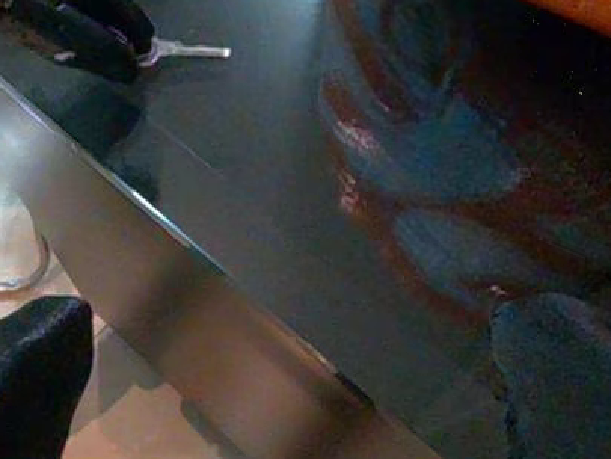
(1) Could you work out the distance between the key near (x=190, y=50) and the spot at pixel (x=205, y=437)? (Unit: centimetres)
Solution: 54.9 centimetres
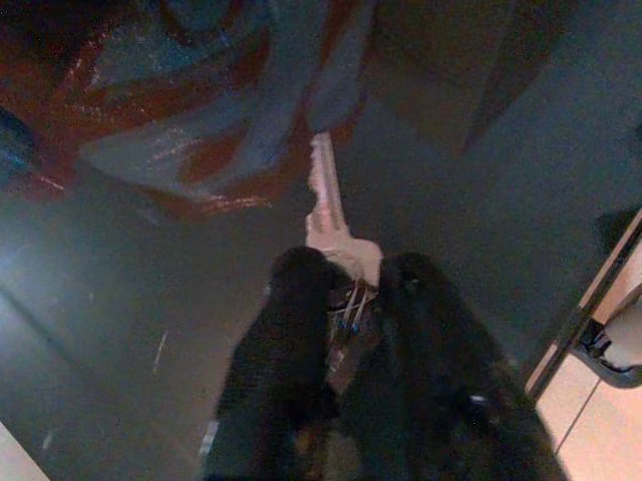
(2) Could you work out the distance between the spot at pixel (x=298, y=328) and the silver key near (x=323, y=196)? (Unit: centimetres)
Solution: 4.7 centimetres
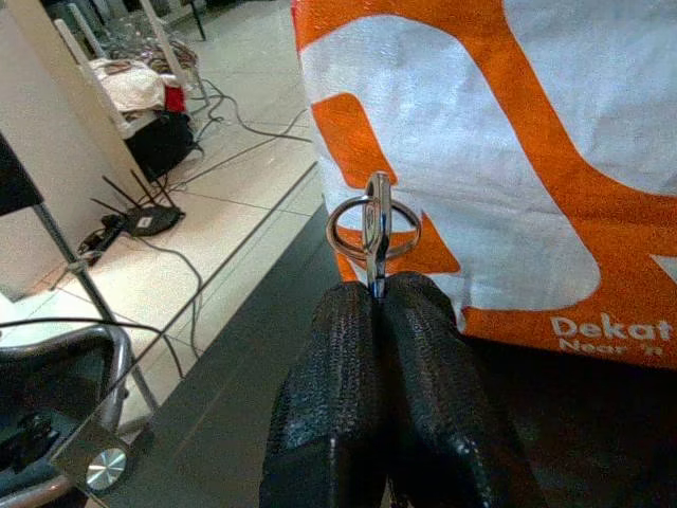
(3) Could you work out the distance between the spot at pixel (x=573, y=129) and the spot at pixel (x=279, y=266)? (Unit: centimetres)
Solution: 30.4 centimetres
